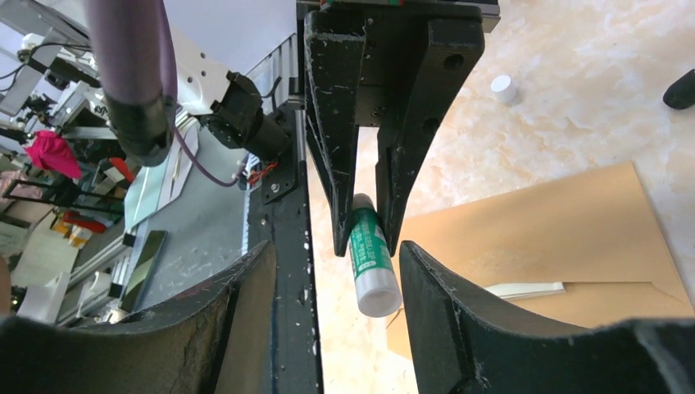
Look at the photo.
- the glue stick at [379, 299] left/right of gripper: right
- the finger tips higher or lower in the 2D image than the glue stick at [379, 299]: higher
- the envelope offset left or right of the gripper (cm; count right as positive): +17.7
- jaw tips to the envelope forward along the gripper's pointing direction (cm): 7.8
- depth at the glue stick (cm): 15.2
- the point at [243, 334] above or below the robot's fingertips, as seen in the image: below
